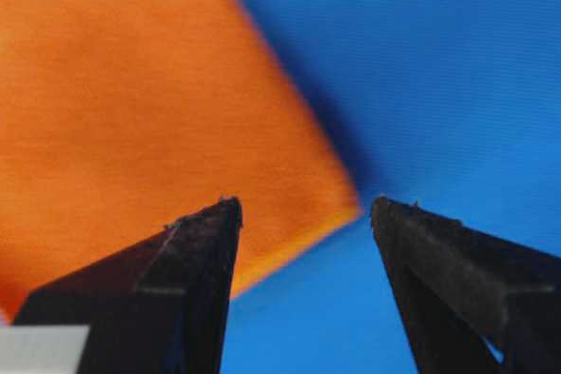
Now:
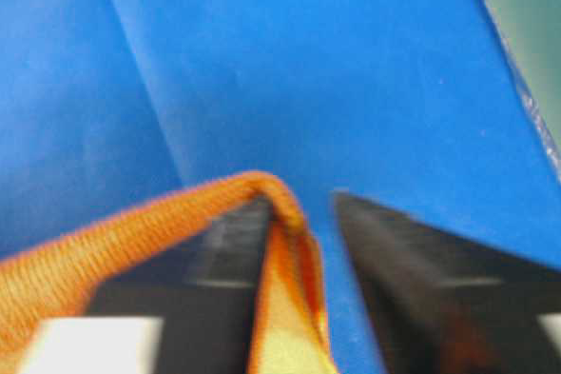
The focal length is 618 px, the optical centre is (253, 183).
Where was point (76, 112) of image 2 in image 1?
out of view
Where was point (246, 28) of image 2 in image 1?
out of view
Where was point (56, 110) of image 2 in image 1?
out of view
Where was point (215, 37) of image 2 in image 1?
out of view
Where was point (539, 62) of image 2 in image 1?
out of view
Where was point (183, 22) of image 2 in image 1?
out of view
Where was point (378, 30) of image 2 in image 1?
out of view
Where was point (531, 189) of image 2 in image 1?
out of view
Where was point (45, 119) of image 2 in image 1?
out of view
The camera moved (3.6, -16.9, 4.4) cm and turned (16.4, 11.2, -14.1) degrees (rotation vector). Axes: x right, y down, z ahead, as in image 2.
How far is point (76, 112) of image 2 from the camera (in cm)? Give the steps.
In image 1: out of view, so can't triangulate
Estimated depth ≈ 26.2 cm
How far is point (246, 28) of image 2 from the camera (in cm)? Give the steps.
In image 1: out of view, so can't triangulate
Estimated depth ≈ 28.4 cm
